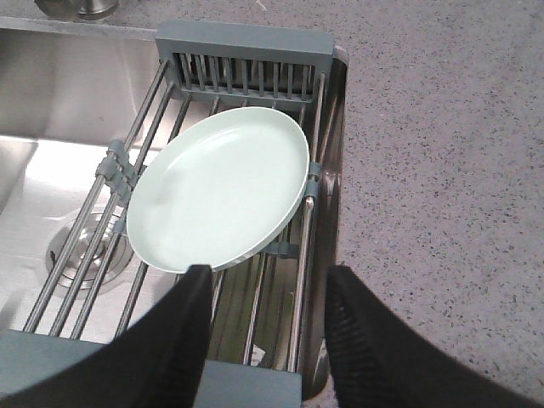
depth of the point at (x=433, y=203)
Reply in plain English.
The photo places the point at (x=433, y=203) at a depth of 12.9 inches.
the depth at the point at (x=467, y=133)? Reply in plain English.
From the lens, the point at (x=467, y=133) is about 14.7 inches away.
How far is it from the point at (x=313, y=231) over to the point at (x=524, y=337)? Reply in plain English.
The actual distance between the point at (x=313, y=231) and the point at (x=524, y=337) is close to 6.1 inches.
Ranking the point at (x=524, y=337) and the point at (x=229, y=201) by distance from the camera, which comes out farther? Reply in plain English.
Of the point at (x=524, y=337) and the point at (x=229, y=201), the camera is farther from the point at (x=229, y=201).
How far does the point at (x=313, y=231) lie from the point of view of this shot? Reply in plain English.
The photo places the point at (x=313, y=231) at a depth of 13.0 inches.
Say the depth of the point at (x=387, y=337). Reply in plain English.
In this image, the depth of the point at (x=387, y=337) is roughly 3.1 inches.
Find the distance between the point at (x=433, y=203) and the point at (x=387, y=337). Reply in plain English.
Measured in 3D, the distance from the point at (x=433, y=203) to the point at (x=387, y=337) is 10.7 inches.
